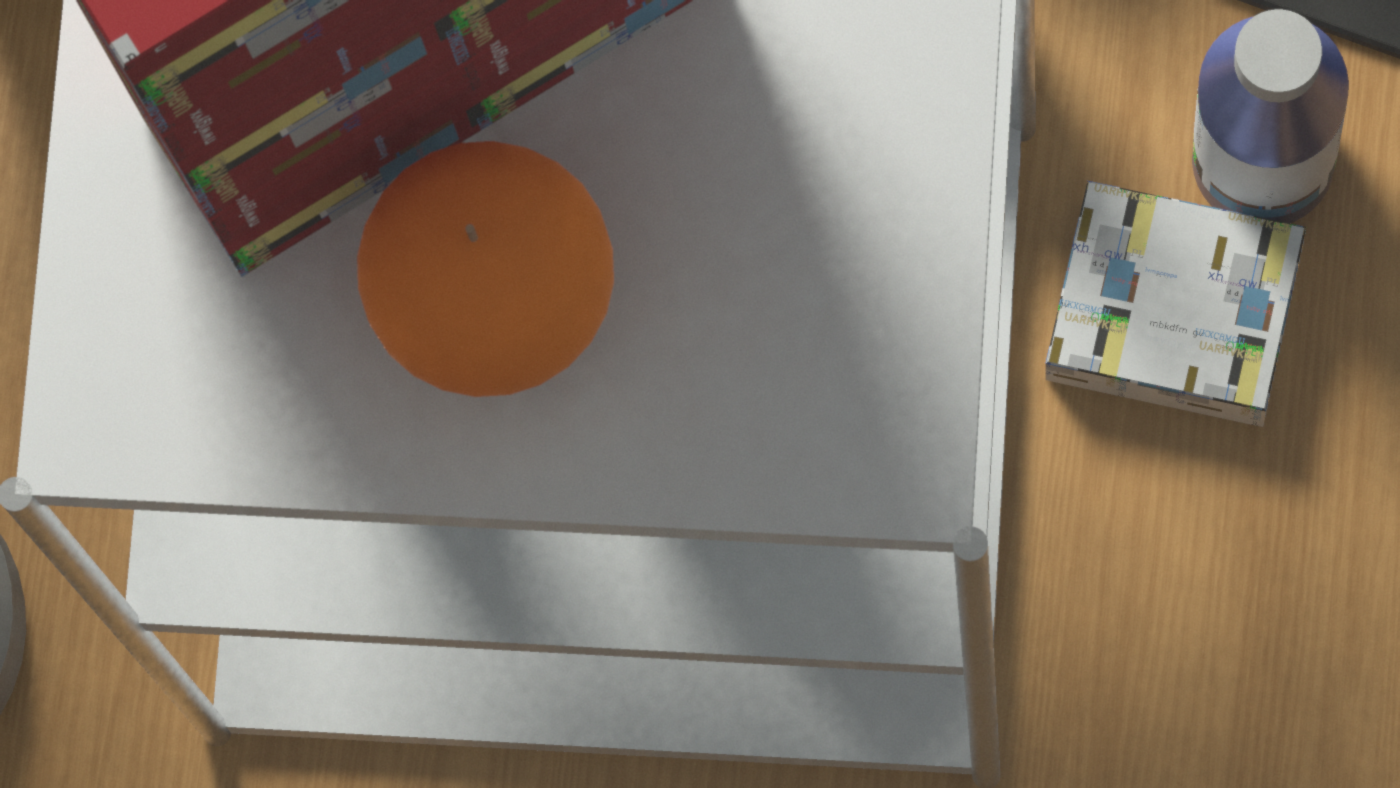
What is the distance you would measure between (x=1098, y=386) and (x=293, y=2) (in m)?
0.622

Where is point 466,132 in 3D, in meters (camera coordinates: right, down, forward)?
(-0.070, -0.078, 1.617)

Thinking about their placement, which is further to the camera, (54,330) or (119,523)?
(119,523)

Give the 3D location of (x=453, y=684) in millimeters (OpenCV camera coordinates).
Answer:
(-90, 106, 1981)

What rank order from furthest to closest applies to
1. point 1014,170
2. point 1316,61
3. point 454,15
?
1. point 1014,170
2. point 1316,61
3. point 454,15

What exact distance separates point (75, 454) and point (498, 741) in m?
0.399

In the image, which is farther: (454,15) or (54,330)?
(54,330)

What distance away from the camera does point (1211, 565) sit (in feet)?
6.523

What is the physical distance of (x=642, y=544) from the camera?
179.0cm

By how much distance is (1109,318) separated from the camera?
1.985m

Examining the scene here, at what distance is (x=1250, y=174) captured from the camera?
76.81 inches

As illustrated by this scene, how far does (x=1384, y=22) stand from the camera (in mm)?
2025

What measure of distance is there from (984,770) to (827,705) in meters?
0.069

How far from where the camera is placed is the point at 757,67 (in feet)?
5.327

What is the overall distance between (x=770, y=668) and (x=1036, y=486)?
12.1 centimetres

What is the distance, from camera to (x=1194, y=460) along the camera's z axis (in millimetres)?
1998

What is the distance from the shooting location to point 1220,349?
77.94 inches

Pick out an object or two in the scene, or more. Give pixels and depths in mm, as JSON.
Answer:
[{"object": "box", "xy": [1175, 303], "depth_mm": 1985}]
